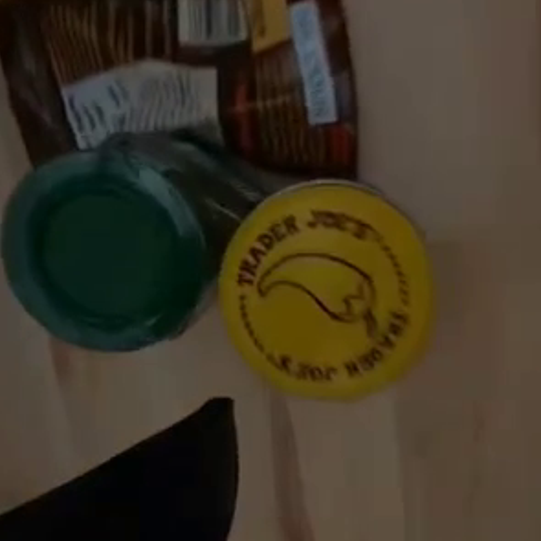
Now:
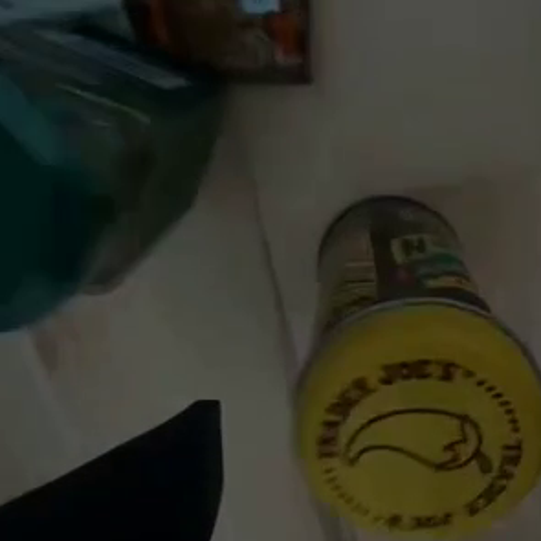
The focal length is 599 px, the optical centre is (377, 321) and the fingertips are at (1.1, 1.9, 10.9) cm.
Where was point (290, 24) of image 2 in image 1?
[344, 133]
